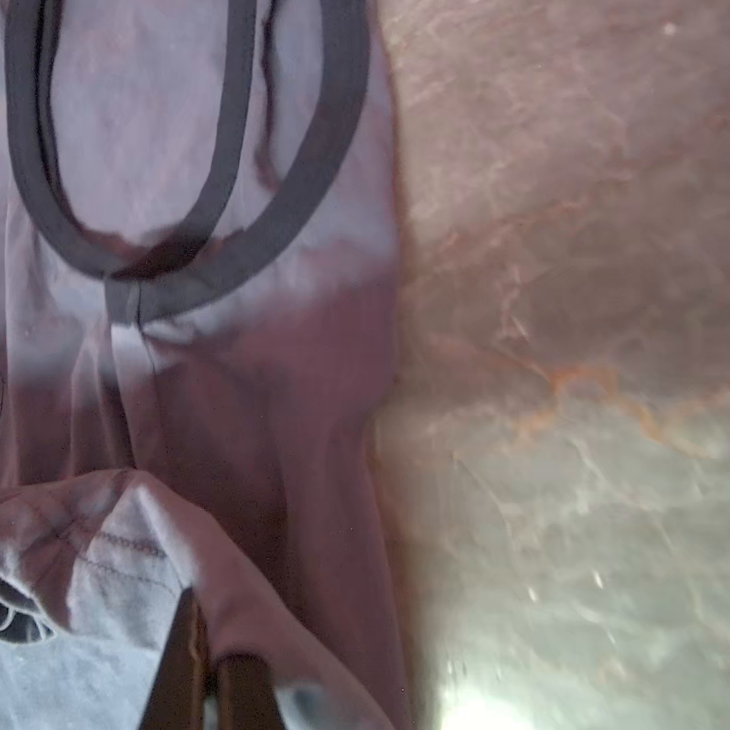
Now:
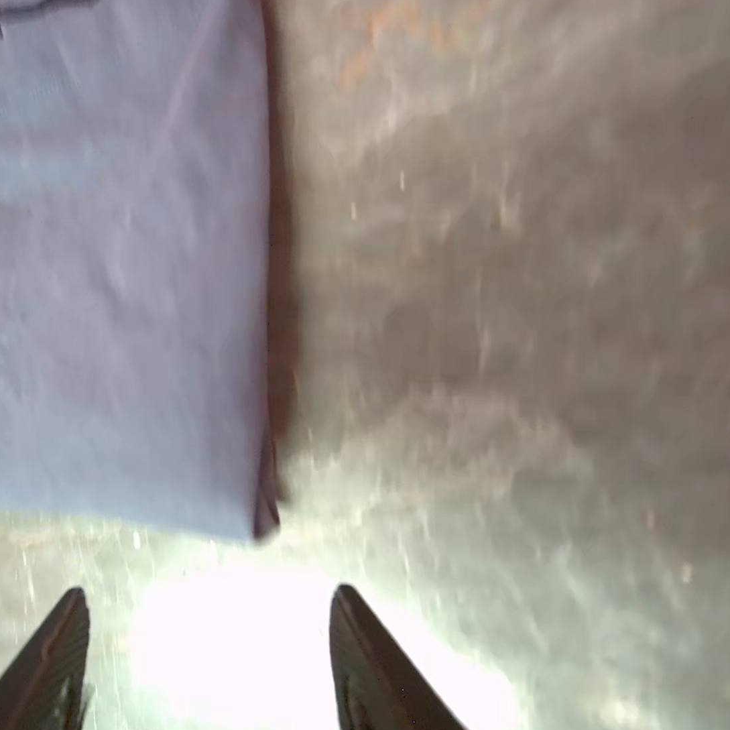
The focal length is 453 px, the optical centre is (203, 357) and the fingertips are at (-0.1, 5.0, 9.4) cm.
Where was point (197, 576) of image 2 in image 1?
out of view
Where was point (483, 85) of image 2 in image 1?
[711, 494]
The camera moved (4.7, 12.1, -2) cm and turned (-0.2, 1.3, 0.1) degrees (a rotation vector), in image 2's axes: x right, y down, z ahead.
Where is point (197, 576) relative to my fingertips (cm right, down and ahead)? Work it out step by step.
In image 1: out of view, so can't triangulate
Depth ~ 19.1 cm
Right of the camera ~ -0.3 cm
Down from the camera ~ 8.7 cm
From the fingertips = (right, down, depth) - fingertips = (-0.3, 8.7, 19.1) - (-0.1, 5.0, 9.4) = (-0.2, 3.7, 9.7) cm
Between the fingers? no
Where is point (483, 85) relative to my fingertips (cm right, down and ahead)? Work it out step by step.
In image 1: (711, 494)
Lens distortion: small
With the camera's turn undone = (711, 494) rotated by (0.2, -1.3, -0.1) degrees = (688, 488)
Parallax in y = 488 - 85 = 403 px
Pixels from centre = 488 - 357 = 131 px
Depth = (focal length * move down - pixels from centre * move ahead) / parallax = (453 * 12.1 - 131 * (-2)) / 403 = (5481.3 - (-262)) / 403 = 5743.3 / 403 = 14.3 cm
Right of the camera ~ 8.9 cm
Down from the camera ~ -8.1 cm
From the fingertips = (right, down, depth) - fingertips = (8.9, -8.1, 14.3) - (-0.1, 5.0, 9.4) = (9.0, -13.1, 4.9) cm
Between the fingers? no
